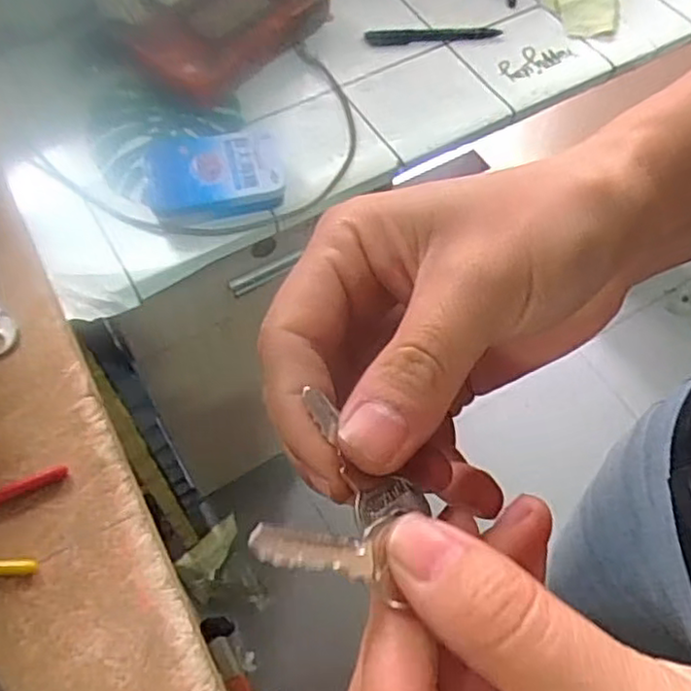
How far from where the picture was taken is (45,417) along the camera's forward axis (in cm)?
27.0

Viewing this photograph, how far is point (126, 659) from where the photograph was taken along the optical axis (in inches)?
9.17

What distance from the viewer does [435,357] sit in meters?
0.15

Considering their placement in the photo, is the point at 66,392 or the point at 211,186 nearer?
the point at 66,392

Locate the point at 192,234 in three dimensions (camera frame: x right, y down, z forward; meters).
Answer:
(-0.116, -0.084, 0.510)

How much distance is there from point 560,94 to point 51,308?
495mm

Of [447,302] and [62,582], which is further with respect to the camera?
[62,582]

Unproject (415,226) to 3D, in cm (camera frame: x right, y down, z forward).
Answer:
(1.7, -2.9, 16.6)

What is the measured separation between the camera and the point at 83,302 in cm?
47.9

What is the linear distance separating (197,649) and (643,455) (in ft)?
1.00

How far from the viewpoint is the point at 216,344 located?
26.07 inches

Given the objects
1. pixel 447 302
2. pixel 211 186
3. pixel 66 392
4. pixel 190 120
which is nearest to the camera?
pixel 447 302

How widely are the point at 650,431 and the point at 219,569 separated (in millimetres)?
783

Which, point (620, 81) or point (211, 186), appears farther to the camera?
point (620, 81)

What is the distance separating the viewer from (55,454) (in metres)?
0.26

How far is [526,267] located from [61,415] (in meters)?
0.20

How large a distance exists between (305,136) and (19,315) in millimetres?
330

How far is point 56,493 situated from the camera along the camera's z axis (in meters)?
0.26

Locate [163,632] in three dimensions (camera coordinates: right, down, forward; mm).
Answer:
(-64, 100, 237)

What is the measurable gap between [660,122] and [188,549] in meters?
0.96

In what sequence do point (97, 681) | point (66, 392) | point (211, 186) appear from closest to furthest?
point (97, 681) < point (66, 392) < point (211, 186)

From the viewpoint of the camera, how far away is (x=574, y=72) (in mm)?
611

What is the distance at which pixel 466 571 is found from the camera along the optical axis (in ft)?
0.40
